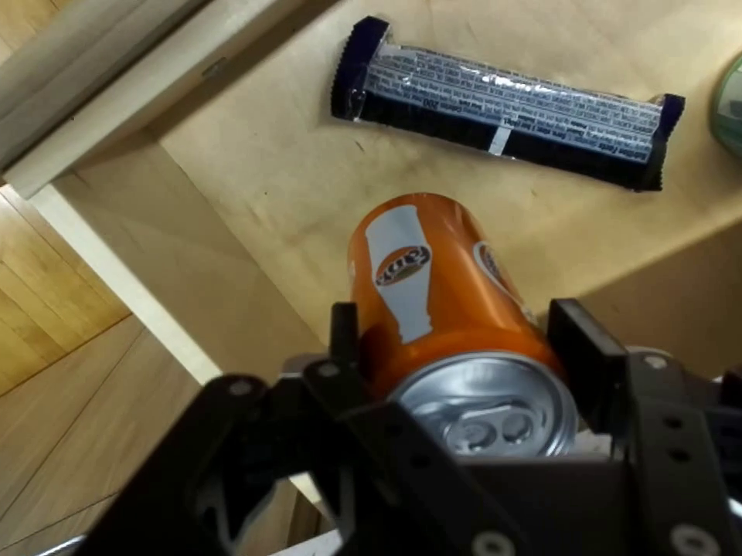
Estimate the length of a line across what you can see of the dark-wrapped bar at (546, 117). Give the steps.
Actual size ≈ 15.1 cm
Endpoints: (338, 63), (665, 148)
Apparent size = √((665 − 338)² + (148 − 63)²) = 338 px
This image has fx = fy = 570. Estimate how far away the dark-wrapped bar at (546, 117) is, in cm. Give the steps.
Depth = focal length × actual size / apparent size = 570 × 15.1 / 338 = 25.5 cm
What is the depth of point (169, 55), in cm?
17.8
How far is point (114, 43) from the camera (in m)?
0.166
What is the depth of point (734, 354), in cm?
31.2
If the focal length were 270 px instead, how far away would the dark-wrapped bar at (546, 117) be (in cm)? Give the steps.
Depth = focal length × actual size / apparent size = 270 × 15.1 / 338 = 12.1 cm
